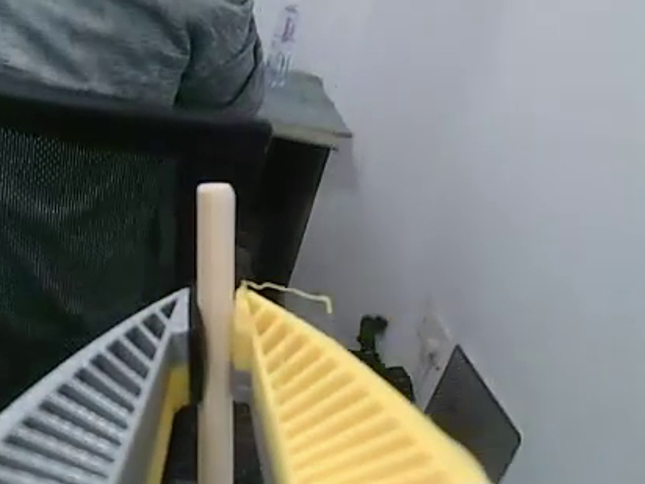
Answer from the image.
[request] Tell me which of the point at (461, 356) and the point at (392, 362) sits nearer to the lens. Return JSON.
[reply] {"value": "point at (461, 356)"}
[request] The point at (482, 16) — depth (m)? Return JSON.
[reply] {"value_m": 1.51}
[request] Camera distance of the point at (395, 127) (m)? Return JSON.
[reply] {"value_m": 1.61}
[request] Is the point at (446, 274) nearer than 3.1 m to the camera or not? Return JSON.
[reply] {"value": true}
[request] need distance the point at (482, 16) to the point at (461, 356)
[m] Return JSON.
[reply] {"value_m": 0.70}
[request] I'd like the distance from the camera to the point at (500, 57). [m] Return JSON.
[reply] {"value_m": 1.42}
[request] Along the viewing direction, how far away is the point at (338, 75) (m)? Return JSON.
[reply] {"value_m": 1.60}
